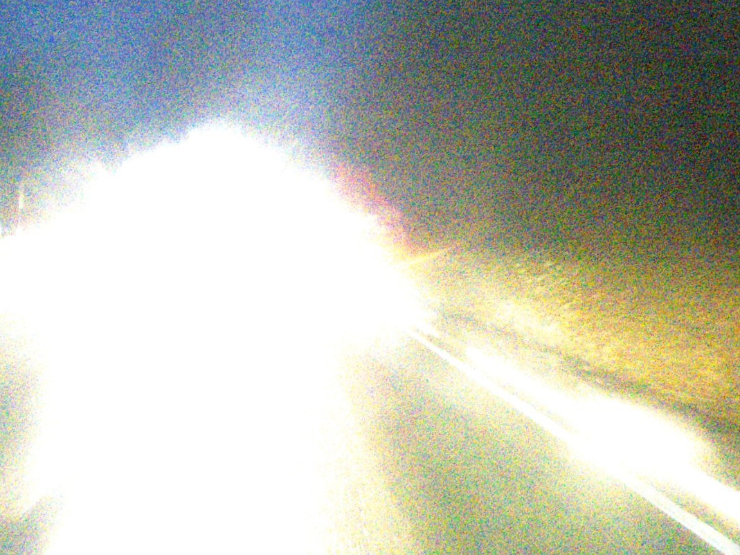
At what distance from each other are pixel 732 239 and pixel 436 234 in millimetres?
31830

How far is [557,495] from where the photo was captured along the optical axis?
6.86 m

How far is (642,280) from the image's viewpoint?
1591 centimetres

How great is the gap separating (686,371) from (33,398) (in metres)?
6.35

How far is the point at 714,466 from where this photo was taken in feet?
24.4

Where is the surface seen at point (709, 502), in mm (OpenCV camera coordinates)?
(2042, 1293, 6862)

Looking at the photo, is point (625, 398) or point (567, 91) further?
point (567, 91)

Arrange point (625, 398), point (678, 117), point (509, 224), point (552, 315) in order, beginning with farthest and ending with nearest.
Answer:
1. point (509, 224)
2. point (678, 117)
3. point (552, 315)
4. point (625, 398)

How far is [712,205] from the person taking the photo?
17.7 meters

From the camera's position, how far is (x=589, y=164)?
84.0ft

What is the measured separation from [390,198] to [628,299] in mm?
61602

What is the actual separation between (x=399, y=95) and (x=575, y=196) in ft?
86.3

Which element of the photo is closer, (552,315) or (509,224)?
(552,315)

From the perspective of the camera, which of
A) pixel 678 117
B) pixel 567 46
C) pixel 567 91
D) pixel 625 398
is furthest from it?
pixel 567 46

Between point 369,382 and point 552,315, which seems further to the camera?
point 552,315

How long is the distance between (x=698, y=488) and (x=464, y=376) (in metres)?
5.47

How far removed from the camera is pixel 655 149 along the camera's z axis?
21067mm

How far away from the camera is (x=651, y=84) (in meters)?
24.6

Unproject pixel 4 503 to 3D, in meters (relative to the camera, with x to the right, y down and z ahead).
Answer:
(-2.10, 1.24, 6.40)

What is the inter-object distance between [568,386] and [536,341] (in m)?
4.66

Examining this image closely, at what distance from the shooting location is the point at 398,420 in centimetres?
937

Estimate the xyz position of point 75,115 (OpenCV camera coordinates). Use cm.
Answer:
(-2055, -1070, 7686)

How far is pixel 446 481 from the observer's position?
7258 mm
